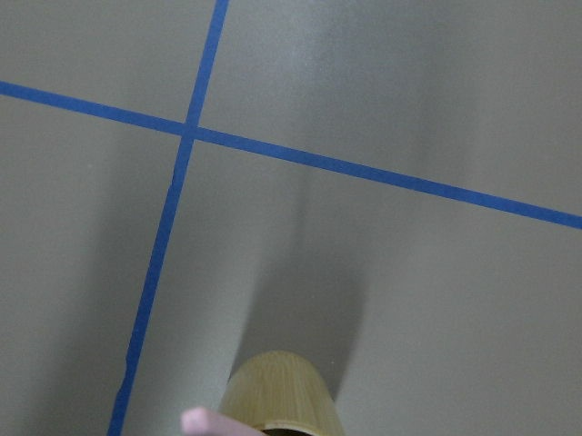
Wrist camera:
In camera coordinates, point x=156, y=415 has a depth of 0.318 meters.
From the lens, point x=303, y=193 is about 0.330 meters away.
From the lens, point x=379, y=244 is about 0.330 meters away.
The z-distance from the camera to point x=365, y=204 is 0.331 meters.
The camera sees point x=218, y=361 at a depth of 0.321 meters.
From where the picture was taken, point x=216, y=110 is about 0.331 meters away.
